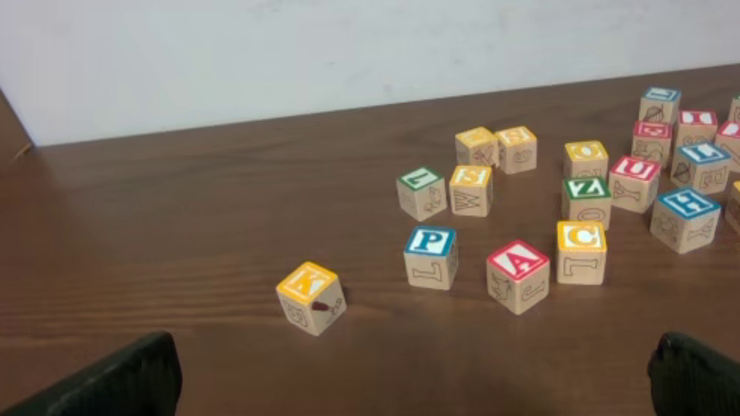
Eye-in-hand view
the spot at (5, 234) distance from the cube @ (517, 266) = 19.6 inches.
farthest of the spot at (127, 213) and the cube @ (517, 266) = The spot at (127, 213).
measured depth of the spot at (5, 234) = 20.2 inches.
closest between the spot at (344, 330) and the spot at (226, 76) = The spot at (344, 330).
depth to the spot at (113, 109) = 25.9 inches.
sensor-to-spot at (553, 199) distance = 15.6 inches.
